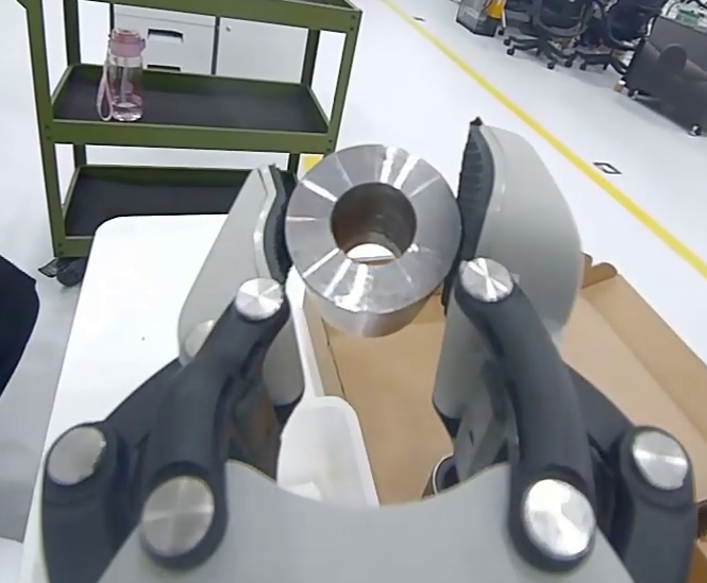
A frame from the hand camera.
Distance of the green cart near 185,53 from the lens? Roughly 1.79 m from the viewpoint.
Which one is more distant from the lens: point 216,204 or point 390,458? I think point 216,204.
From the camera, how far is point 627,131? Estimated at 2.71 m.
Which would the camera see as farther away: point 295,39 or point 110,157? Point 295,39 is further.
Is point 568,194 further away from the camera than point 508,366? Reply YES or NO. YES
